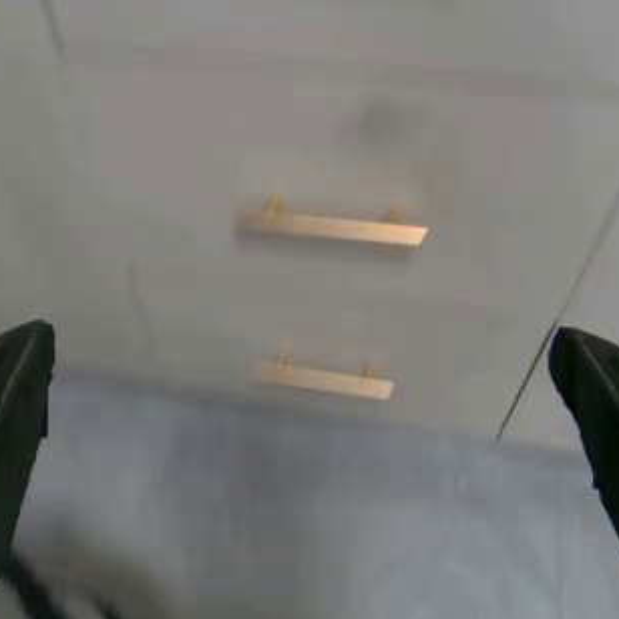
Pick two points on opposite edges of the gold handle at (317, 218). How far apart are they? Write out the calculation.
Real span ≈ 15.4 cm
Opposite edges: (240, 212), (426, 228)
Apparent span = √((426 − 240)² + (228 − 212)²) = 187 px
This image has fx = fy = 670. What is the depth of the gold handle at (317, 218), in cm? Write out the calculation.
Depth = focal length × real span / apparent span = 670 × 15.4 / 187 = 55.2 cm
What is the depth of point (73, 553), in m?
0.80
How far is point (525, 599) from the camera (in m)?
0.76
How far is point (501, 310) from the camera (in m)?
0.61
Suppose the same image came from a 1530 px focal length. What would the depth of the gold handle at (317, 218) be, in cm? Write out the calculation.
Depth = focal length × real span / apparent span = 1530 × 15.4 / 187 = 126.0 cm
